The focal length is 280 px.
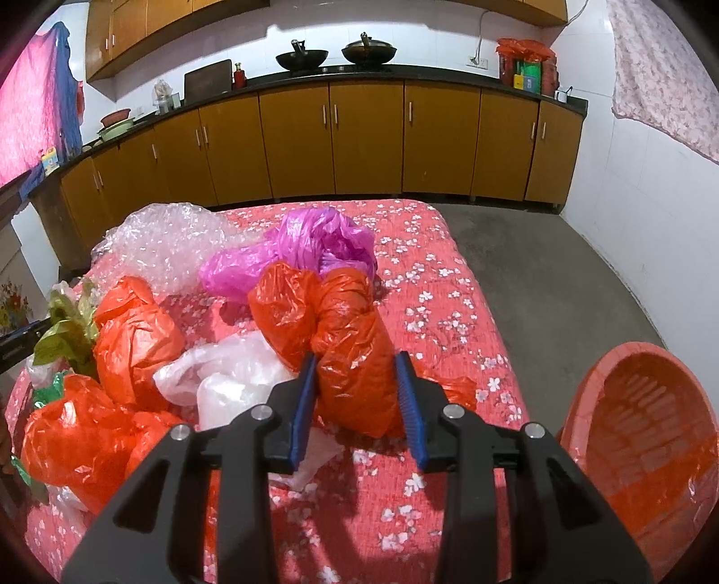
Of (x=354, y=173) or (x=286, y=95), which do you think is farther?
(x=354, y=173)

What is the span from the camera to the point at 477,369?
0.536 feet

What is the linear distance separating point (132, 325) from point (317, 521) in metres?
0.146

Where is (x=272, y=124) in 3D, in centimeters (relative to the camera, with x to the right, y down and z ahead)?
(-45.5, -90.7, 122.5)

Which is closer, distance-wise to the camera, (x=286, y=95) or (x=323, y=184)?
(x=286, y=95)

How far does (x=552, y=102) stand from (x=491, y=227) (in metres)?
0.911

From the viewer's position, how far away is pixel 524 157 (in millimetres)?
1264

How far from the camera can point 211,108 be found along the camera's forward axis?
112.0 centimetres

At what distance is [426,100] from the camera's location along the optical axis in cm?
112.9

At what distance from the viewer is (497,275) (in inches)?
40.85

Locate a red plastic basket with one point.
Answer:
(638, 431)

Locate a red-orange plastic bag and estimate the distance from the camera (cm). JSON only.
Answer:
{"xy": [350, 342], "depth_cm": 11.3}

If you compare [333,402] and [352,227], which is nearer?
[333,402]

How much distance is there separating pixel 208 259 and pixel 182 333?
6.5 centimetres

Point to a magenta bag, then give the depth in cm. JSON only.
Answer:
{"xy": [314, 243], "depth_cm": 18.6}

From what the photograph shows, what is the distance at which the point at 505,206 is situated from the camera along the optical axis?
1538mm

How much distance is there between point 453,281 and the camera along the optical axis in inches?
9.08

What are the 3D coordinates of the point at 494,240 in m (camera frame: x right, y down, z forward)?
(0.673, -0.265, 1.238)

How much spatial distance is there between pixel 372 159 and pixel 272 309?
1.458 m

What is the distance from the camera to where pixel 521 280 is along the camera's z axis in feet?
3.298

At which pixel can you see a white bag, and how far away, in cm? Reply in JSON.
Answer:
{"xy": [233, 373], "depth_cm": 11.3}
